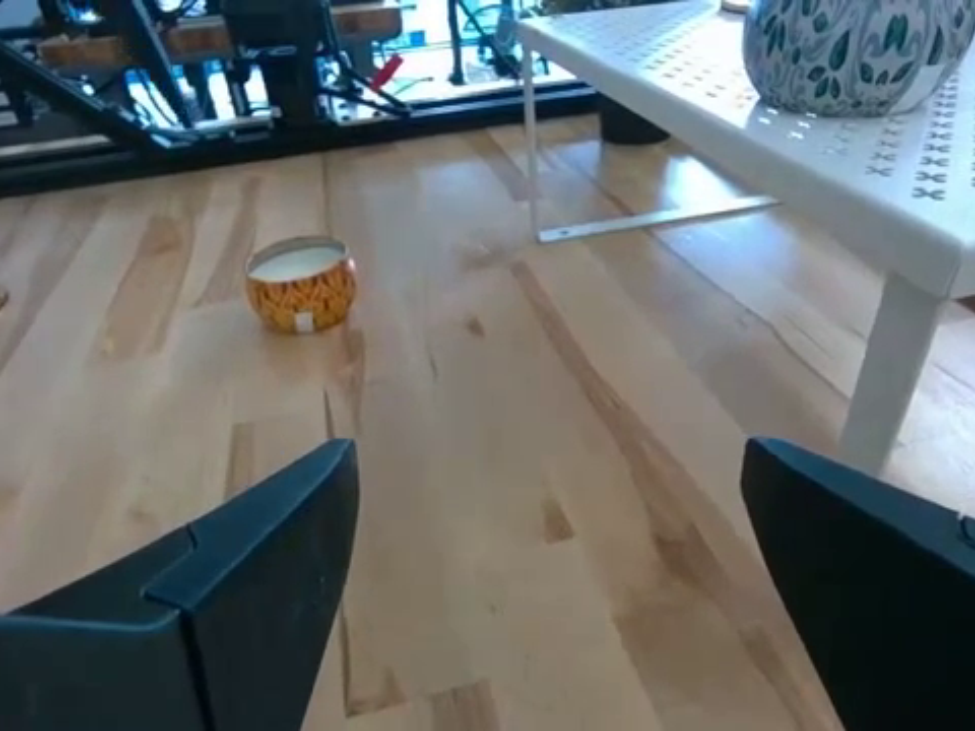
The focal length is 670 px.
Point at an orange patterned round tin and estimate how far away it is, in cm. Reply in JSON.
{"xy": [301, 271], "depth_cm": 38.4}
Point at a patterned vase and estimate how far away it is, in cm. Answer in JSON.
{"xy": [843, 57], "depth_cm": 18.1}
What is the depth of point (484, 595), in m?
0.23
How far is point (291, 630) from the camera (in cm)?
8.0
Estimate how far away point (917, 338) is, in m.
0.14
